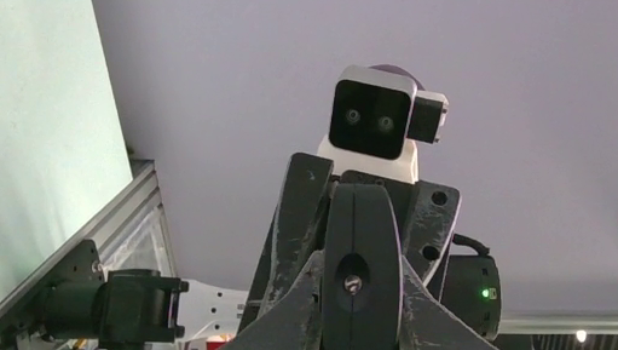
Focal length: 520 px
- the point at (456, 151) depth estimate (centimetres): 78.5
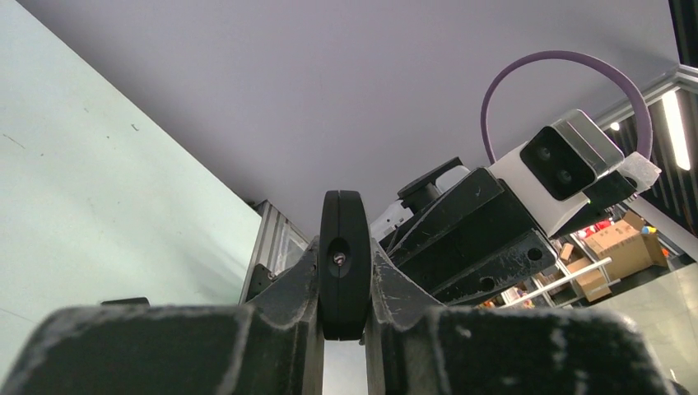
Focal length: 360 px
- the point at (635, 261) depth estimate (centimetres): 360.2
